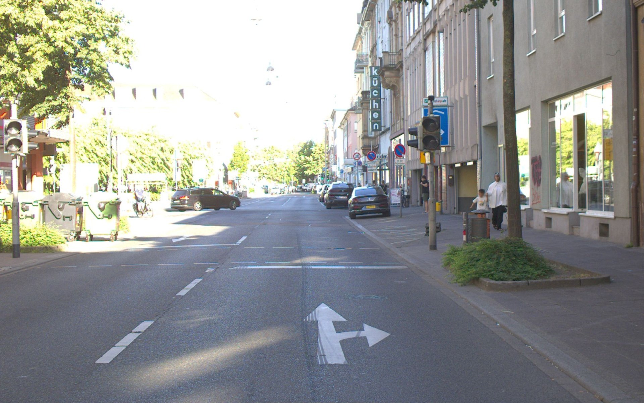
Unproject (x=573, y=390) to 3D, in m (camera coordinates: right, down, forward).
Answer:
(1.90, 1.43, 8.59)

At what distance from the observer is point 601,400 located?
817 centimetres

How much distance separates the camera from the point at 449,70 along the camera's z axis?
165 feet

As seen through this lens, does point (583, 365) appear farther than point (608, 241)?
No

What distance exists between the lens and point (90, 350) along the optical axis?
1040 cm

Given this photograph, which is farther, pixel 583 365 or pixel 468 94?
pixel 468 94

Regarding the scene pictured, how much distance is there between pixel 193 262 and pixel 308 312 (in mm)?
9535

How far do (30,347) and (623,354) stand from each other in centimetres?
538

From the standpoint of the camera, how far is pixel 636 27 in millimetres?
21619

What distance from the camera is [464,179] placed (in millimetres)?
49949

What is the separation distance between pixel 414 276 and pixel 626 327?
786cm

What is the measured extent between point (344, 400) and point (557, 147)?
2211cm

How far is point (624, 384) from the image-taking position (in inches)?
336

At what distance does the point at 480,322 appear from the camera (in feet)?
41.4

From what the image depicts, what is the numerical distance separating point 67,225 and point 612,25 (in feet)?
45.4

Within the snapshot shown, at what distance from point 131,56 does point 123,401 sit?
3150cm

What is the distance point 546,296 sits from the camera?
14.4m

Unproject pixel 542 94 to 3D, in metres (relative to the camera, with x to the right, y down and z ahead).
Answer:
(5.89, -2.70, 30.43)

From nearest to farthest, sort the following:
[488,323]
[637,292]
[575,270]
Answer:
[488,323] → [637,292] → [575,270]

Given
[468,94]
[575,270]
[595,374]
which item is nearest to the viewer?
[595,374]

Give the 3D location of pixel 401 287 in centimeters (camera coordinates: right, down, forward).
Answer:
(120, 131, 1683)

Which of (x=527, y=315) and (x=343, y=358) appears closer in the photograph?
(x=343, y=358)

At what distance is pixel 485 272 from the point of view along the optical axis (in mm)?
16104
